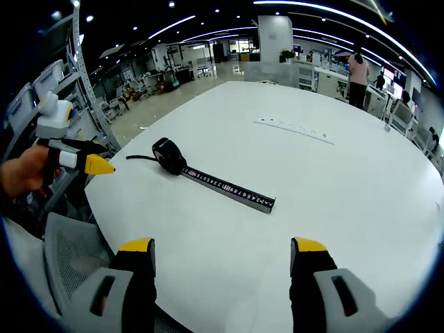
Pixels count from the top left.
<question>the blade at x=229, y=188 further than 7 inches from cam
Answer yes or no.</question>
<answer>Yes</answer>
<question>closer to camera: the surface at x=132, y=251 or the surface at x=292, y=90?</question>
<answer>The surface at x=132, y=251, I think.</answer>
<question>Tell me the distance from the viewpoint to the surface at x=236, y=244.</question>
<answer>The surface at x=236, y=244 sits about 9.1 inches away.</answer>
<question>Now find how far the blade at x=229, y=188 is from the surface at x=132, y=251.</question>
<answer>Approximately 9.3 inches.</answer>
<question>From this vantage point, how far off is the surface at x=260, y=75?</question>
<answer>I'd say 36.5 inches.</answer>
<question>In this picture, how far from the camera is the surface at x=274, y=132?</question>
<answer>It's roughly 17.2 inches from the lens.</answer>
